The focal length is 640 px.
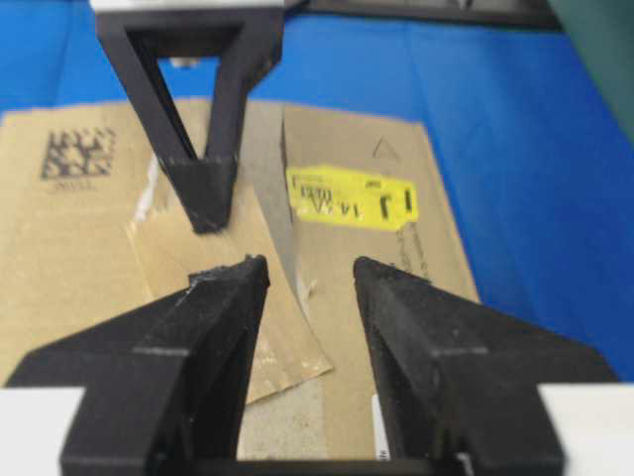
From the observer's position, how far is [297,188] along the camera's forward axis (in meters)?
0.287

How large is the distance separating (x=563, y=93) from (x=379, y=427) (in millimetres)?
437

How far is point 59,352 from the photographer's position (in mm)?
97

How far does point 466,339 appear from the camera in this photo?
0.101 m

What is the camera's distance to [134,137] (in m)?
0.295

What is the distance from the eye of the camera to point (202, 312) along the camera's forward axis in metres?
0.114

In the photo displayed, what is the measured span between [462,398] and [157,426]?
0.039m

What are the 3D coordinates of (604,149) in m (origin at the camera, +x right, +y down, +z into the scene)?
(0.233, -0.078, 0.514)

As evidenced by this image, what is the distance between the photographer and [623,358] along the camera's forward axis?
383mm

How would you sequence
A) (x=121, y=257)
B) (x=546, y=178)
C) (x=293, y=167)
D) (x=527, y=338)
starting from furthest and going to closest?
(x=546, y=178)
(x=293, y=167)
(x=121, y=257)
(x=527, y=338)

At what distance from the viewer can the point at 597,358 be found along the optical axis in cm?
9.4

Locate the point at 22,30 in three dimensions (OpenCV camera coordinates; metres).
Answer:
(-0.241, -0.179, 0.531)

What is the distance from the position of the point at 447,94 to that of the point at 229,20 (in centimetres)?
35.1

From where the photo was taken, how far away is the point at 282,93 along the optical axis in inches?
20.14

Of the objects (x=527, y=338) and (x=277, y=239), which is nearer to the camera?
(x=527, y=338)

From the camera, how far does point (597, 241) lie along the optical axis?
0.445 meters

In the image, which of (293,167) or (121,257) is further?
(293,167)

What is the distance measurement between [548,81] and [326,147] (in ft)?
1.121

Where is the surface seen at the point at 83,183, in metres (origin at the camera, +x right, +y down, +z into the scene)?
(-0.099, -0.027, 0.277)

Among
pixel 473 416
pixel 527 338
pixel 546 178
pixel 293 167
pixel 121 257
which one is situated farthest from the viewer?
pixel 546 178

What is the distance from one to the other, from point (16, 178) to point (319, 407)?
0.165 meters

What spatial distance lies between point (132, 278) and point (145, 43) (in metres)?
0.087
